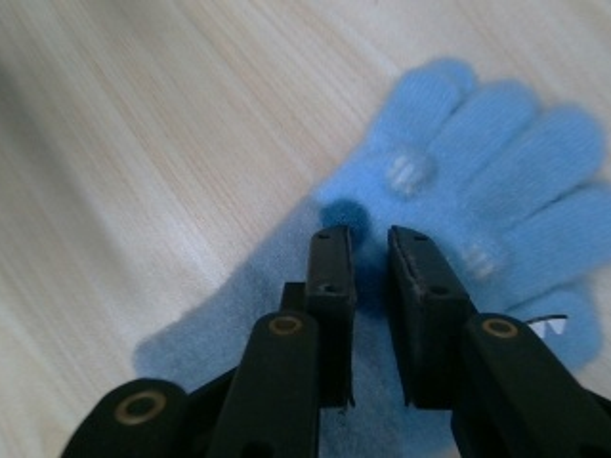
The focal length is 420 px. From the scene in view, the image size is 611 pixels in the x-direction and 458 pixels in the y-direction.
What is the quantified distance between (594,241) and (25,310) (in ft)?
0.58

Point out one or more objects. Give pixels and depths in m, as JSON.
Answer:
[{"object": "top glove", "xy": [484, 191], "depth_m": 0.091}]

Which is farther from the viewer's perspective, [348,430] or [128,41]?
[128,41]

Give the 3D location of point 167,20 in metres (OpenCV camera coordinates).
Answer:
(-0.049, -0.074, 0.149)

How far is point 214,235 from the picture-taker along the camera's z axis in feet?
0.44

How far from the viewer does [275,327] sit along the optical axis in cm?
6.9

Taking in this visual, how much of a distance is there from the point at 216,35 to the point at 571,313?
0.14 metres

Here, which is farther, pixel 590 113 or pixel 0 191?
pixel 0 191

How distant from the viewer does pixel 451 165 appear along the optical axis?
94 millimetres

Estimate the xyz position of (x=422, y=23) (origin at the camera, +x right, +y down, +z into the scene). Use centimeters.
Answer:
(3.8, -6.7, 13.4)

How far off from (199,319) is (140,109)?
75 mm

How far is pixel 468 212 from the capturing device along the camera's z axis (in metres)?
0.09

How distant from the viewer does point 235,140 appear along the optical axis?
0.454 feet

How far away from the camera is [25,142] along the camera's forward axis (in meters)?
0.15

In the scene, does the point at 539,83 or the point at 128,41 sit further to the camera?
the point at 128,41

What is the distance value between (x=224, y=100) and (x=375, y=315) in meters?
0.09

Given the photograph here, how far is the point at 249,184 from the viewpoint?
0.14 meters

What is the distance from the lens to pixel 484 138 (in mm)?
96
